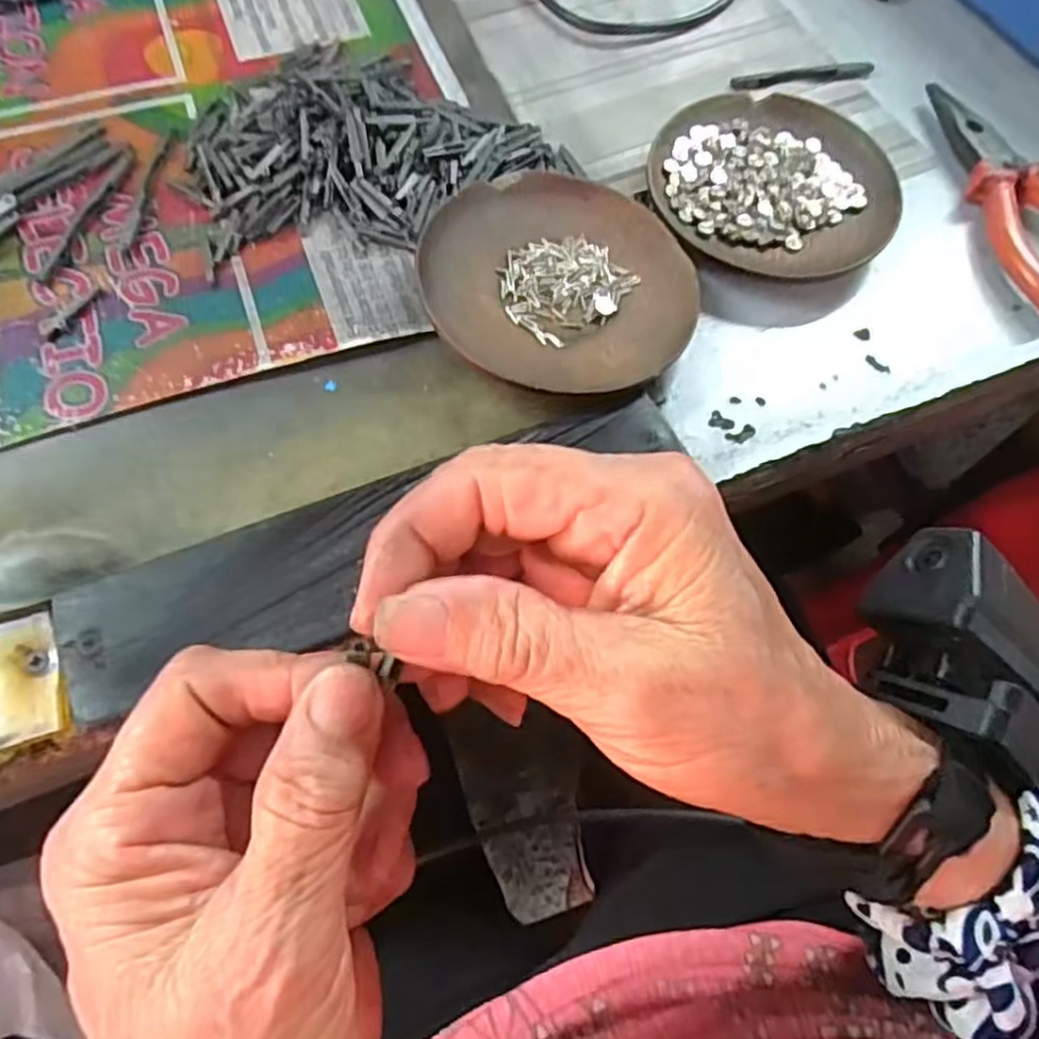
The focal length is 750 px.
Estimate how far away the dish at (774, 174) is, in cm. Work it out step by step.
Opposite edges: (647, 186), (900, 186)
Actual span ≈ 12.0 cm
Span in pixels = 900 - 647 = 253 px
Depth = focal length · actual span / span in pixels = 750 · 12.0 / 253 = 35.6 cm
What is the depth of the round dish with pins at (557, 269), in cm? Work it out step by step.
Opposite edges: (418, 286), (700, 286)
Actual span ≈ 11.8 cm
Span in pixels = 700 - 418 = 282 px
Depth = focal length · actual span / span in pixels = 750 · 11.8 / 282 = 31.4 cm
